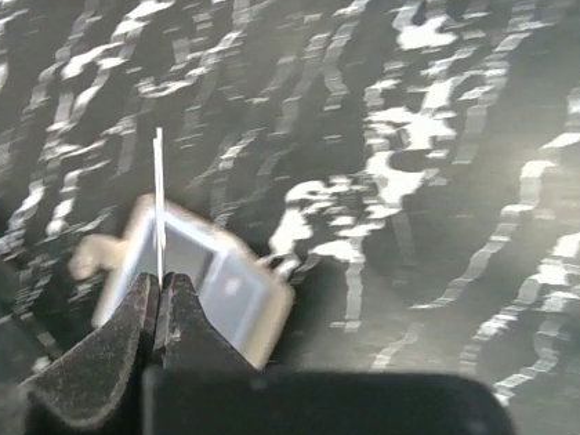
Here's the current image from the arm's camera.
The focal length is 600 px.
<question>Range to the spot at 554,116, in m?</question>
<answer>Approximately 0.323 metres.</answer>
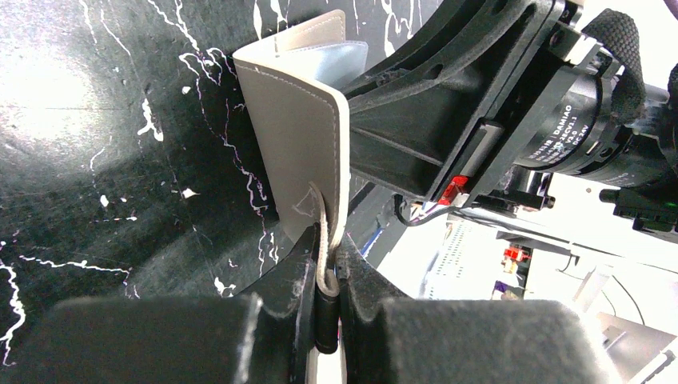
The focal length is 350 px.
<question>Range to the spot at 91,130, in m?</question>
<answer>Approximately 0.109 metres.</answer>
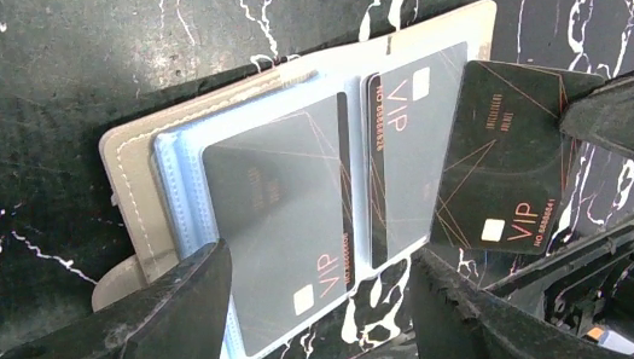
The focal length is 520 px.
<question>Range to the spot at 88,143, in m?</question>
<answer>Approximately 0.141 metres.</answer>
